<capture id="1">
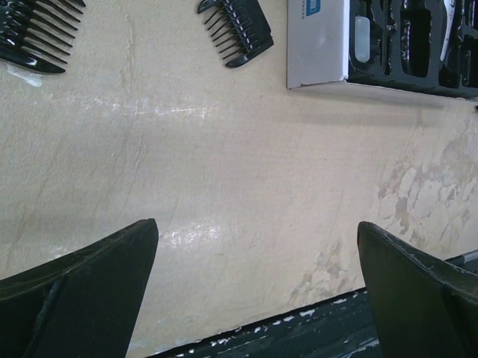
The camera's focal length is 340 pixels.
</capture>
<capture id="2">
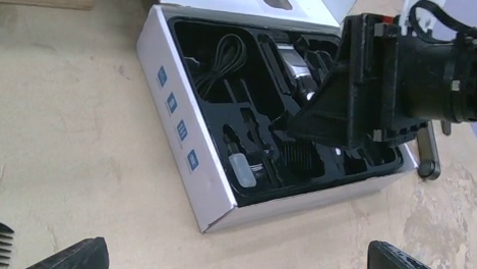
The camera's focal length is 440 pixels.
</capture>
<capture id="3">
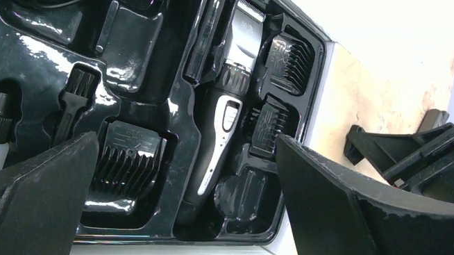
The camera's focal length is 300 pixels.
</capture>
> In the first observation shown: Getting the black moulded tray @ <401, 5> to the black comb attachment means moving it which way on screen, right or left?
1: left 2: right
1
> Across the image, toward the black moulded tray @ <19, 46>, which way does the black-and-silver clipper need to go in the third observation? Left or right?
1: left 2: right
1
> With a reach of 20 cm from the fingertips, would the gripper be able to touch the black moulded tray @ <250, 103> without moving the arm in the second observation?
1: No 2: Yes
1
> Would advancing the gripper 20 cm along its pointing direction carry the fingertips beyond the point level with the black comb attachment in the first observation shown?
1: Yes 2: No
1
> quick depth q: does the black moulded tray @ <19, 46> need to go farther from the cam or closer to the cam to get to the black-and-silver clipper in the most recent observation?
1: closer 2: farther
2
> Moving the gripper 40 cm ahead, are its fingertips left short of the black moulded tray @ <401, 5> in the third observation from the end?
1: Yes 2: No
2
